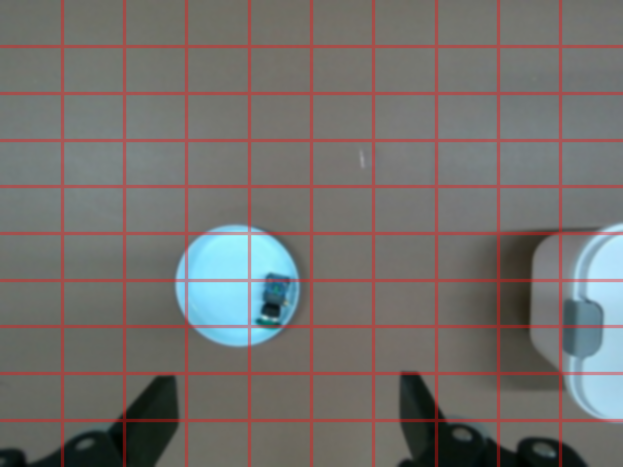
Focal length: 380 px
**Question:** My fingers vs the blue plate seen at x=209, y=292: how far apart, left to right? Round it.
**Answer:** 15 centimeters to the left.

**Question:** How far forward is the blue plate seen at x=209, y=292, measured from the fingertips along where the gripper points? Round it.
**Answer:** 42 centimeters.

